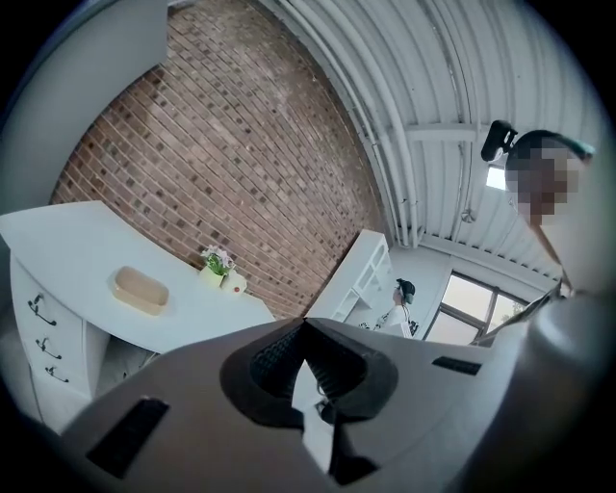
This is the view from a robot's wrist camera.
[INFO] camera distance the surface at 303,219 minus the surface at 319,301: -25 cm
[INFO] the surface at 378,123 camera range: 96 cm
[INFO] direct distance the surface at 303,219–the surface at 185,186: 78 cm
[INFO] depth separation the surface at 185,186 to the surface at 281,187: 33 cm
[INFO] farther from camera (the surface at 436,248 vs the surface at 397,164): the surface at 436,248
